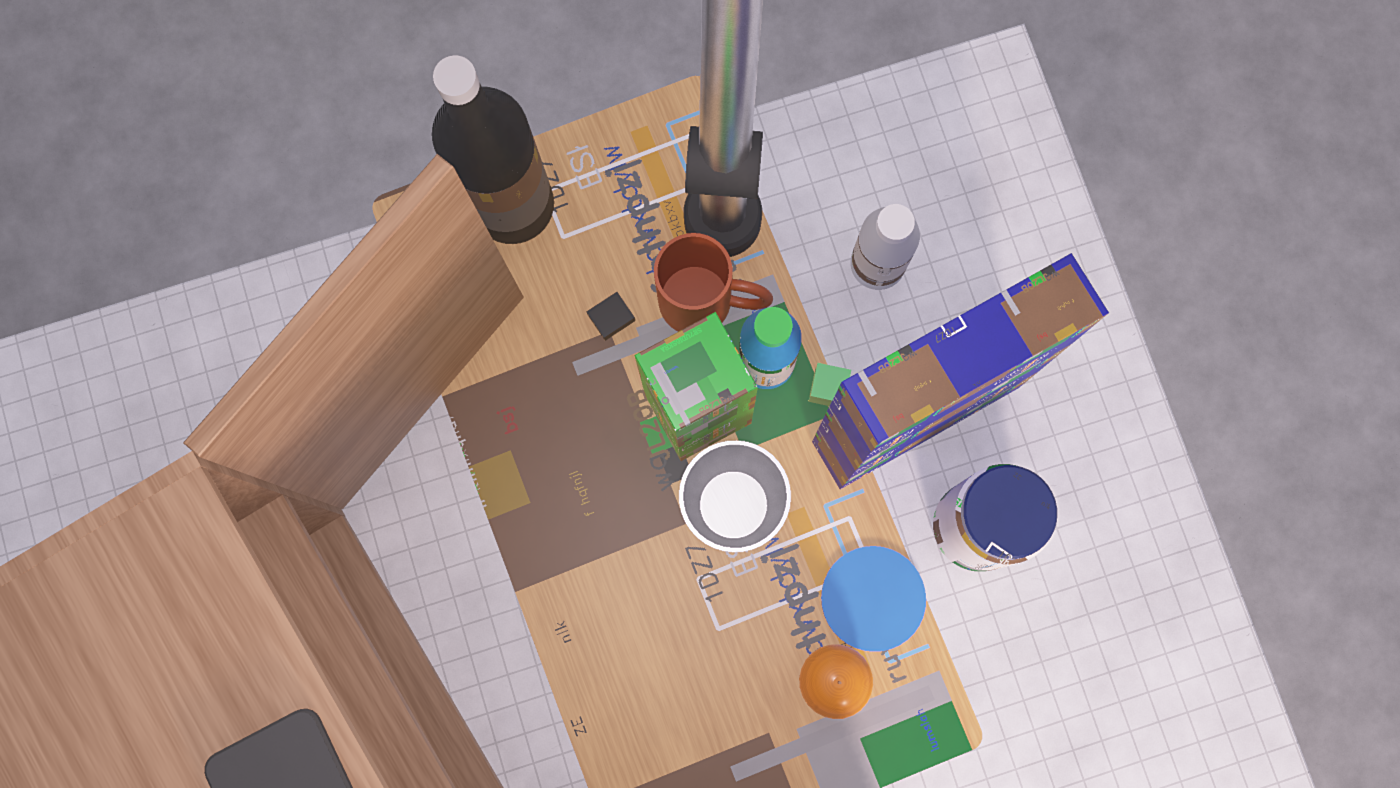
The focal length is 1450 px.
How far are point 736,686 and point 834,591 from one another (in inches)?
4.60

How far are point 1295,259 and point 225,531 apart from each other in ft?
5.034

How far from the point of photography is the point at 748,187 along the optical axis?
113.2 cm

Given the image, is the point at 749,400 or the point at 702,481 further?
the point at 702,481

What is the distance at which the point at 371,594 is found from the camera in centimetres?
124.5

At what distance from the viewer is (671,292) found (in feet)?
4.250

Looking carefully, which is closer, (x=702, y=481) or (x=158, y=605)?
(x=158, y=605)

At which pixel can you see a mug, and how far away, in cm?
[700, 281], 129.7 cm

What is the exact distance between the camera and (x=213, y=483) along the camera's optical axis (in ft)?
3.000

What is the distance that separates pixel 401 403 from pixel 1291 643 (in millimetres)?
1242

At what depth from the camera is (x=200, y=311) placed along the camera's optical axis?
130.1 centimetres

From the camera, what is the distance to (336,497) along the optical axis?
1225mm

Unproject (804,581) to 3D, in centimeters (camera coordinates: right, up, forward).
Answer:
(9.1, -16.2, 125.5)

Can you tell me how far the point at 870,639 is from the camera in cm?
124.2

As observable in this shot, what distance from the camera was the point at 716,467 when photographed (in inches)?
48.96

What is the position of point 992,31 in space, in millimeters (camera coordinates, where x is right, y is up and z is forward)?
(404, 501, 2002)

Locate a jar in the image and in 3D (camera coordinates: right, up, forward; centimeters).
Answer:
(995, 518), at (22.8, -9.6, 112.0)

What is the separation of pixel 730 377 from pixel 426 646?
0.377m

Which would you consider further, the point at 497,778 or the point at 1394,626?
the point at 1394,626
